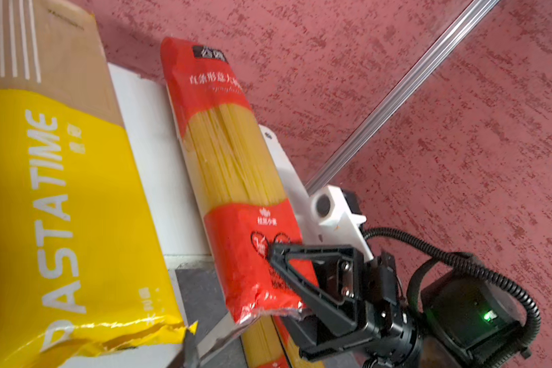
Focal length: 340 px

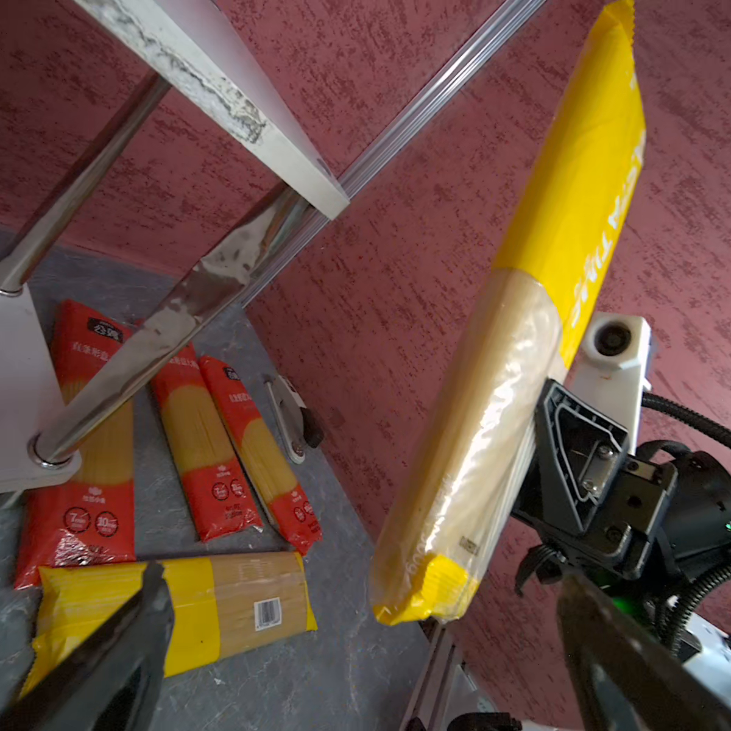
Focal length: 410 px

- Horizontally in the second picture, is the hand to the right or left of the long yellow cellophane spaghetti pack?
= left
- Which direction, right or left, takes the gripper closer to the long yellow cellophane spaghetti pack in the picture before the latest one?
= left
